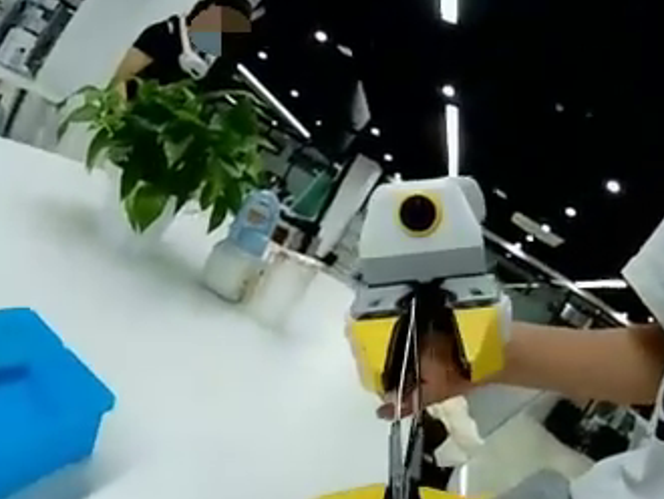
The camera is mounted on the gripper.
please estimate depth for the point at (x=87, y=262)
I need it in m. 0.553
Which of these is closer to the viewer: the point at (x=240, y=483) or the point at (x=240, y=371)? point at (x=240, y=483)
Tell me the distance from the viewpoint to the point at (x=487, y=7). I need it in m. 2.322
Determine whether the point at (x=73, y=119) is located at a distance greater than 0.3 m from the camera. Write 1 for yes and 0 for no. 1
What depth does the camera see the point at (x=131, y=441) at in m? 0.295
